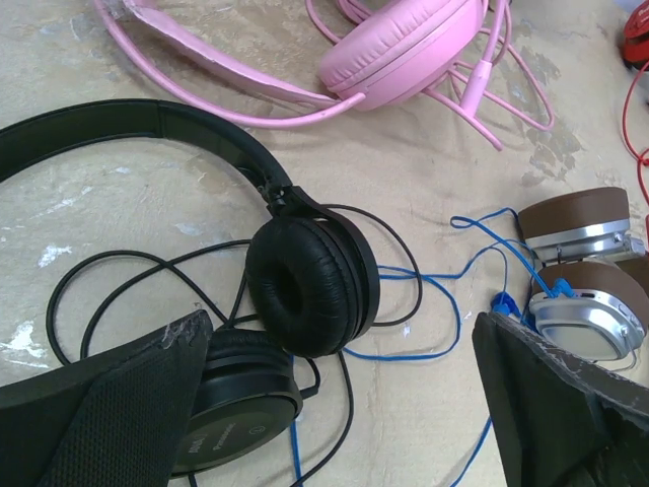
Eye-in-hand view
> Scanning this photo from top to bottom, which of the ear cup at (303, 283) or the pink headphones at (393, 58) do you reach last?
the ear cup
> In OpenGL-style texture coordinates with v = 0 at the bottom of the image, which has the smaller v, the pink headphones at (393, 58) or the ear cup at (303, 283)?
the ear cup
